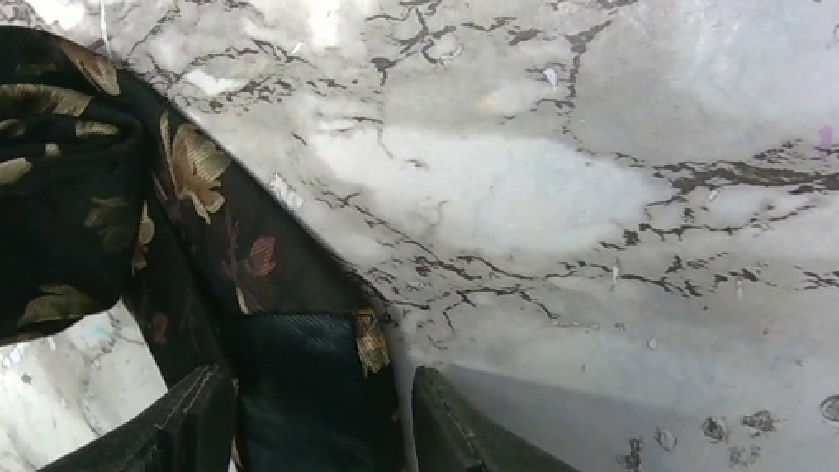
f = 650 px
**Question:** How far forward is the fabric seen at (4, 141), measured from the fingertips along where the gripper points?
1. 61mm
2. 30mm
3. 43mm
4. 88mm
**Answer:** 1

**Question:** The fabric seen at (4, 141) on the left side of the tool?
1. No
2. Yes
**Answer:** 2

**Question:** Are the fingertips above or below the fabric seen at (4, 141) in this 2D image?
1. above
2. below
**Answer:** 2

